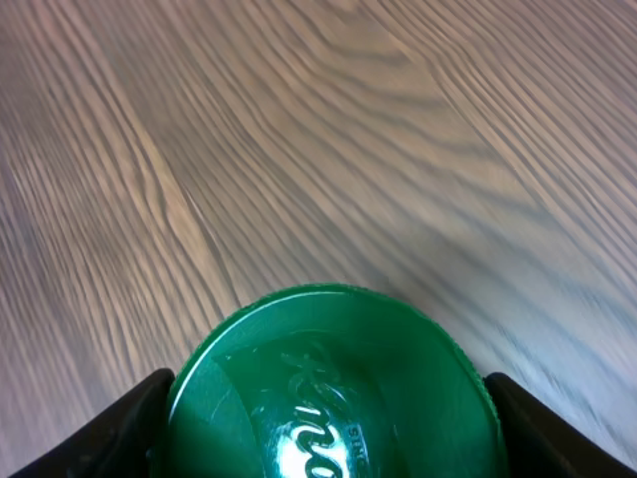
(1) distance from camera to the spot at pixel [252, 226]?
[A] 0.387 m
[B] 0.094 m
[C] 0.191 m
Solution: [C]
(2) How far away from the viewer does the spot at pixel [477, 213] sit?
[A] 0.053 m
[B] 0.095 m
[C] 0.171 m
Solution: [C]
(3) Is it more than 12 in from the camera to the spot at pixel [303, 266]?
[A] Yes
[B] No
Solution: [B]
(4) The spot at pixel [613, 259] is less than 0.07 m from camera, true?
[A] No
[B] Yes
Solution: [A]
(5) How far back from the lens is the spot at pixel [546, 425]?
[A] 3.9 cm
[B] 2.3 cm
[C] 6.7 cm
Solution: [C]
